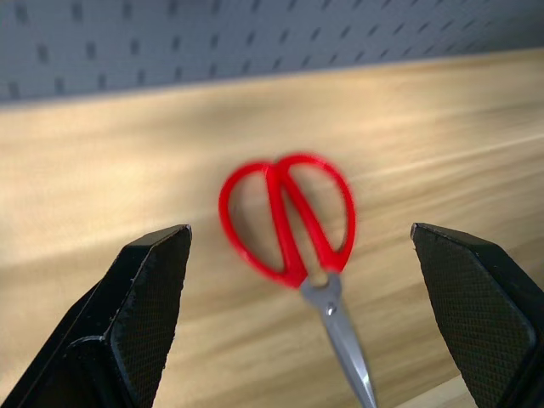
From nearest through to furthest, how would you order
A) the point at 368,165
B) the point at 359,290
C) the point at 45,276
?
the point at 45,276
the point at 359,290
the point at 368,165

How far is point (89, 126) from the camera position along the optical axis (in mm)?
219

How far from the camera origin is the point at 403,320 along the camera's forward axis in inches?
8.26

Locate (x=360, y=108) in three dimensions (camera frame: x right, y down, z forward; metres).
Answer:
(0.073, -0.079, 0.272)

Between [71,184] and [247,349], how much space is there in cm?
14.3

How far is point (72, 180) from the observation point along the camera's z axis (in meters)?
0.20

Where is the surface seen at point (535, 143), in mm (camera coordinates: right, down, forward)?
(239, -57, 298)

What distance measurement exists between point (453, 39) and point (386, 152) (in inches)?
5.71

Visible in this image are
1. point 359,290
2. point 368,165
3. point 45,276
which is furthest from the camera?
point 368,165

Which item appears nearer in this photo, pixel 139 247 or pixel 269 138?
pixel 139 247

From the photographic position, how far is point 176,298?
0.09m

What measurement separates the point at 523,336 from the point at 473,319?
0.55 inches

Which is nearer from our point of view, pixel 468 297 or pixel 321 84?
pixel 468 297

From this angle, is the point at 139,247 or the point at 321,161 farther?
the point at 321,161

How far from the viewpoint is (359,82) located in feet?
0.92

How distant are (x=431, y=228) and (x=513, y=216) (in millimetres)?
221

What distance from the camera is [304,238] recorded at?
0.717ft

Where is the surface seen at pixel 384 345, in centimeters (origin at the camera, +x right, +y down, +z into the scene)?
(6.9, 8.5, 20.1)

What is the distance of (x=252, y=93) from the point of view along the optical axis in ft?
0.84

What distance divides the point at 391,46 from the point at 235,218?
0.21 meters

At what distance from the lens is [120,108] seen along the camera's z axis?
0.747 ft

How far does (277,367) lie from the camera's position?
0.608ft

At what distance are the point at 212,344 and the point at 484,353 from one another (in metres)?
0.14
